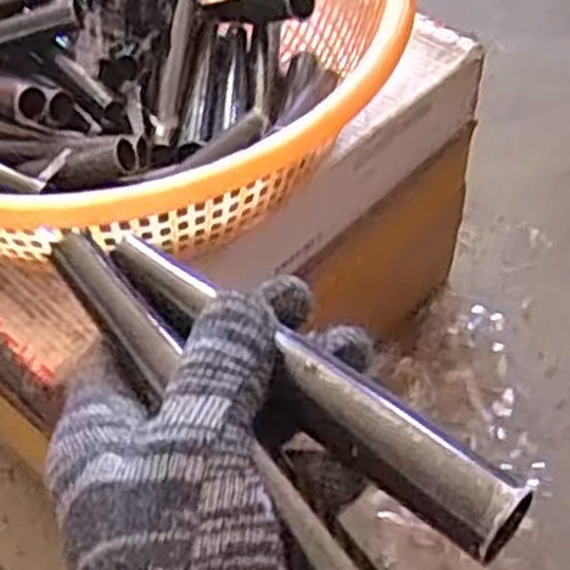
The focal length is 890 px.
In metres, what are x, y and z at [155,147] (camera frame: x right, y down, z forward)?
(-0.088, -0.093, 0.609)

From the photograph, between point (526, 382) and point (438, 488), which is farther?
point (526, 382)

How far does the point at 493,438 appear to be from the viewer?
0.828 m

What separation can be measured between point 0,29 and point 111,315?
17.90 inches

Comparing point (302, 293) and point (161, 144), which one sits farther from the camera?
point (161, 144)

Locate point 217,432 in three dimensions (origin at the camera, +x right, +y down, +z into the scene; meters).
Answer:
(-0.017, 0.037, 0.224)

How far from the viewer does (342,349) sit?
0.272 m

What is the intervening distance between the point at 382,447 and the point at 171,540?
0.065 m

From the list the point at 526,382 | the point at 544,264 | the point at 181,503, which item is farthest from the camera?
the point at 544,264

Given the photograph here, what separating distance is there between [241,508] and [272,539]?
12 millimetres

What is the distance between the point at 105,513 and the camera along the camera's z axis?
0.219 meters

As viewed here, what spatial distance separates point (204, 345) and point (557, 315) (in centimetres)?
74.9

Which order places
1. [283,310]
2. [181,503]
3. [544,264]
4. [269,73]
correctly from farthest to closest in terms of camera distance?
[544,264] → [269,73] → [283,310] → [181,503]

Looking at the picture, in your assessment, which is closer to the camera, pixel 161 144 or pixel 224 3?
pixel 161 144

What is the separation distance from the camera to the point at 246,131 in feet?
1.856

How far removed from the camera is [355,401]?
0.245 metres

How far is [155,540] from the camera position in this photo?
207 millimetres

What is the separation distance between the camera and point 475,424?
2.738 ft

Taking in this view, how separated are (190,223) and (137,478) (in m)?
0.321

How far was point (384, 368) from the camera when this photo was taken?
2.839 ft

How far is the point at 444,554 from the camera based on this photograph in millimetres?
736

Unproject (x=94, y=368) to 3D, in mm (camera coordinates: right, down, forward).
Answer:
(-59, 26, 271)

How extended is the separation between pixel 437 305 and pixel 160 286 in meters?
0.650
